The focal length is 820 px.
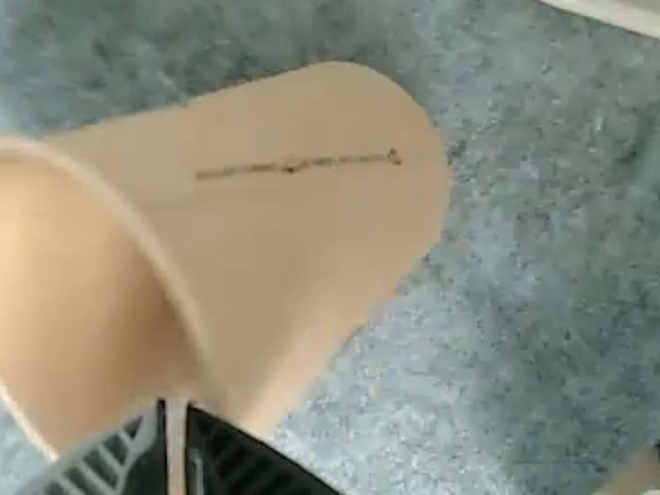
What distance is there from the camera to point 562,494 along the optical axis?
235 millimetres

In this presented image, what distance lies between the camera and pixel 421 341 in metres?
0.219

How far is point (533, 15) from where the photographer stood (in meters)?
0.199

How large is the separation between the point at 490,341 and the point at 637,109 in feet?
0.217

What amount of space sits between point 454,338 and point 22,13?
0.135 m

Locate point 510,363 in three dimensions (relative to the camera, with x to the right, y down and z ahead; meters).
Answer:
(0.048, 0.031, 0.221)

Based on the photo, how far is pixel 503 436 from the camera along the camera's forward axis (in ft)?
0.747

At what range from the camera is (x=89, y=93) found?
7.91 inches

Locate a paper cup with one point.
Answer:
(198,227)

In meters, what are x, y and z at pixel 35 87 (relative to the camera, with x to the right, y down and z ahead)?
(-0.073, -0.039, 0.200)

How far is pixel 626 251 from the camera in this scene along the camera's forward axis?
21.5cm

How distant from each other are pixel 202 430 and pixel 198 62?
105 millimetres

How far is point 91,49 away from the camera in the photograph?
0.647 ft

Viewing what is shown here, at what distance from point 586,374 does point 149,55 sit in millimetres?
139

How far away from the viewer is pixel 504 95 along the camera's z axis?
0.668ft
